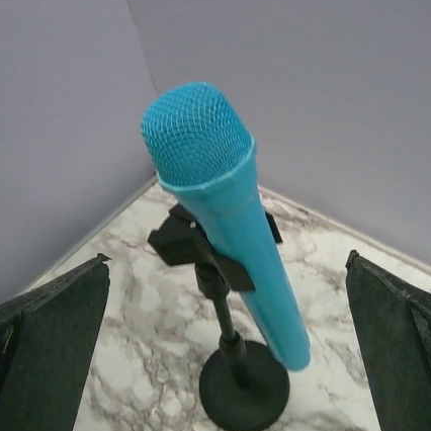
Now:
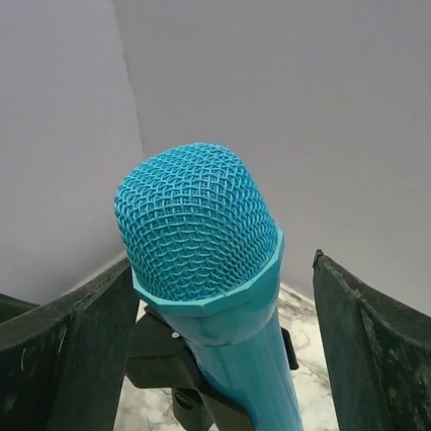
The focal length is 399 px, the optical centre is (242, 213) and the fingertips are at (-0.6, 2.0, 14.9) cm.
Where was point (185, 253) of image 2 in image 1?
[188, 156]
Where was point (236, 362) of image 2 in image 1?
[232, 230]
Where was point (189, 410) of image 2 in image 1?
[209, 282]
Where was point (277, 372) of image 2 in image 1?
[260, 241]
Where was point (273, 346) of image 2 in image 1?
[258, 219]
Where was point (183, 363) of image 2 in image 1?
[199, 243]
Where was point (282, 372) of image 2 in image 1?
[268, 240]
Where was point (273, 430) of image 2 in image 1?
[266, 280]
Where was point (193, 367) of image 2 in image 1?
[206, 243]
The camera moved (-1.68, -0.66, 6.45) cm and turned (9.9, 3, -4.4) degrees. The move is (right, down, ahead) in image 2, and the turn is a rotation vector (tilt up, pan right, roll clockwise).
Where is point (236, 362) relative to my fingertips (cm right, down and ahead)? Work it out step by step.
Same point in image 1: (232, 230)
Lens distortion: small
Without the rotation = (232, 230) rotated by (-9.9, -3, 4.4) degrees = (207, 299)
Disparity in y = 299 − 362 = -63 px
Pixels from centre = 299 − 213 = 86 px
Depth = (focal length × move down − pixels from centre × move ahead) ÷ disparity = (399 × (-0.66) − 86 × 6.45) ÷ (-63) = (-263.34 − 554.7) ÷ (-63) = -818.04 ÷ (-63) = 13.0 cm
Right of the camera = (x − centre x) × depth ÷ focal length = (236 − 242) × 13.0 ÷ 399 = -0.2 cm
Down from the camera = (y − centre y) × depth ÷ focal length = (362 − 213) × 13.0 ÷ 399 = 4.9 cm
Offset = (right, down, depth) − fingertips = (-0.2, 4.9, 13.0) − (-0.6, 2.0, 14.9) = (0.4, 2.9, -1.9) cm
Between the fingers? maybe
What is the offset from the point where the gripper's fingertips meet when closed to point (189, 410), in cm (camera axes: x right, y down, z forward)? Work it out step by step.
Same point in image 1: (209, 282)
Lens distortion: small
Without the rotation = (209, 282) rotated by (-9.9, -3, 4.4) degrees = (178, 353)
Disparity in y = 353 − 410 = -57 px
Pixels from centre = 353 − 213 = 140 px
Depth = (focal length × move down − pixels from centre × move ahead) ÷ disparity = (399 × (-0.66) − 140 × 6.45) ÷ (-57) = (-263.34 − 903) ÷ (-57) = -1166.34 ÷ (-57) = 20.5 cm
Right of the camera = (x − centre x) × depth ÷ focal length = (189 − 242) × 20.5 ÷ 399 = -2.7 cm
Down from the camera = (y − centre y) × depth ÷ focal length = (410 − 213) × 20.5 ÷ 399 = 10.1 cm
Offset = (right, down, depth) − fingertips = (-2.7, 10.1, 20.5) − (-0.6, 2.0, 14.9) = (-2.1, 8.1, 5.6) cm
Between the fingers? no
